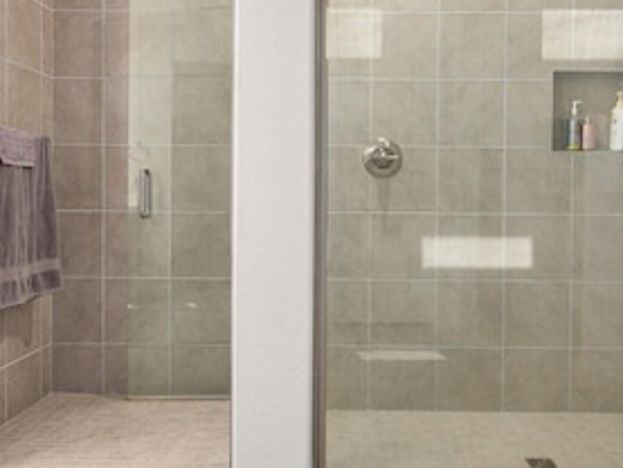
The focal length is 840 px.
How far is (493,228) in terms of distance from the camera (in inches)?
88.3

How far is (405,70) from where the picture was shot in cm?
221

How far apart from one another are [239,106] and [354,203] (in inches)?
15.7

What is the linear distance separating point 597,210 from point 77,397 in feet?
7.47

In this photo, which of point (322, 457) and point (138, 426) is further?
point (138, 426)

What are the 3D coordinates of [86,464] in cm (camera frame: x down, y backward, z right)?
(70, -261, -68)

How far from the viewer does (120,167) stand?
3541 millimetres

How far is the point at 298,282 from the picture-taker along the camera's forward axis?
85.9 inches

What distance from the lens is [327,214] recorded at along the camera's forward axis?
7.34 feet

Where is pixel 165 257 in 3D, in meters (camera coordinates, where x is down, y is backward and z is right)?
(0.09, -3.22, -0.56)

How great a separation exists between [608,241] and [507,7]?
0.69m

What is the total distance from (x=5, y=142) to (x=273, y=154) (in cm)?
121

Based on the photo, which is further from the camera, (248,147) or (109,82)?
(109,82)

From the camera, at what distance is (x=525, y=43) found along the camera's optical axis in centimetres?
219

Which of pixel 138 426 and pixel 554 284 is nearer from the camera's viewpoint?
pixel 554 284

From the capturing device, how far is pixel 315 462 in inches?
89.1

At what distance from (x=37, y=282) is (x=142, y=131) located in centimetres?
68

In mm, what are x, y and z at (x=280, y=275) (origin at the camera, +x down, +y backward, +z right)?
(106, -2186, -80)

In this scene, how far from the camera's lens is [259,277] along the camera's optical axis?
2.19 metres

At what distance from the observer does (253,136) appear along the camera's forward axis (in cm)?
216

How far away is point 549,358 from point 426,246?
0.46 metres
